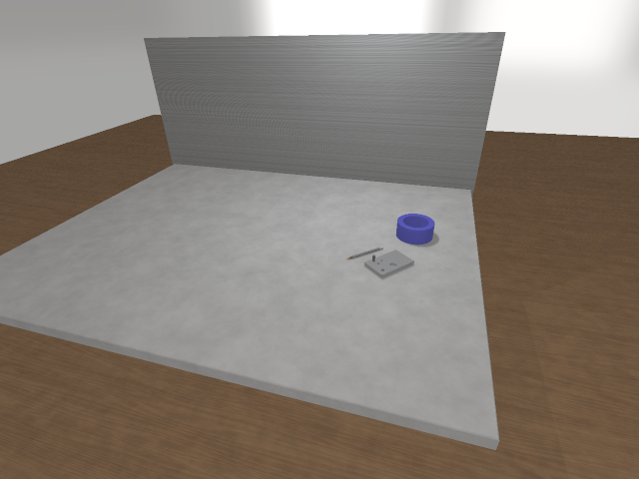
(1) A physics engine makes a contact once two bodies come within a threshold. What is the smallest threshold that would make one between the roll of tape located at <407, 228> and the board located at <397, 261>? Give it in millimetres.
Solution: around 67 mm
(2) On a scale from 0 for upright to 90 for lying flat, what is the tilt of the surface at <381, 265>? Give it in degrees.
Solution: around 89 degrees
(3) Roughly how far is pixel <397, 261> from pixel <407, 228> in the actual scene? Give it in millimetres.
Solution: around 135 mm
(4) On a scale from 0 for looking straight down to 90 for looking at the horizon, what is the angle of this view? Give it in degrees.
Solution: around 60 degrees
